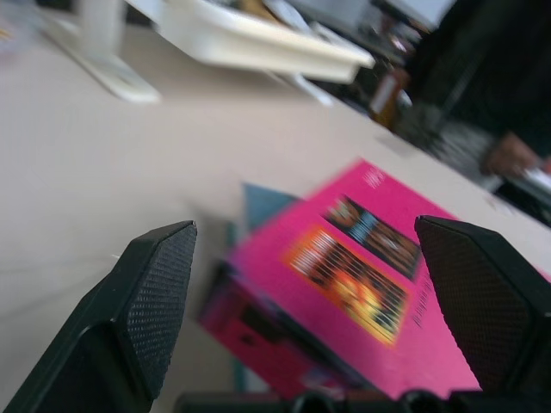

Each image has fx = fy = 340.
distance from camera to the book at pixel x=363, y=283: 13.6 centimetres
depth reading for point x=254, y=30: 29.4 centimetres
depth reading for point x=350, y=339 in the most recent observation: 11.1 centimetres
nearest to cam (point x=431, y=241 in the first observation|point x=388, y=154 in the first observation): point x=431, y=241 in the first observation
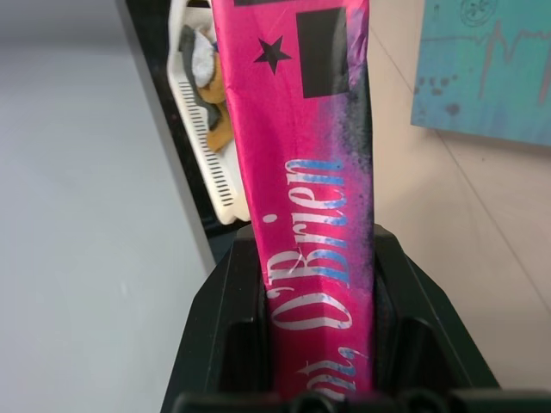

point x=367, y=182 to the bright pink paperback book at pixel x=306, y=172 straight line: 1.1 centimetres
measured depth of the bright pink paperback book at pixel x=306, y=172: 6.1 centimetres
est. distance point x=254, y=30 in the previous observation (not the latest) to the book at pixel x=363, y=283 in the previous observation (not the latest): 25.0 centimetres
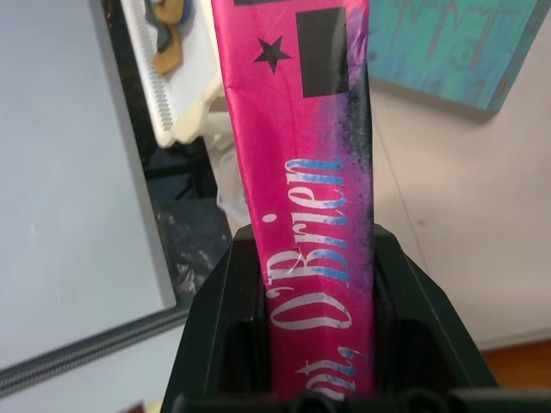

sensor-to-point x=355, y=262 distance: 6.4 centimetres
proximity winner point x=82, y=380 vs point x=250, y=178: point x=250, y=178
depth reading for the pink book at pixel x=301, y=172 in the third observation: 6.2 centimetres
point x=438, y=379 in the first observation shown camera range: 11.0 centimetres
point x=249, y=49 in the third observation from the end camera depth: 31.8 centimetres
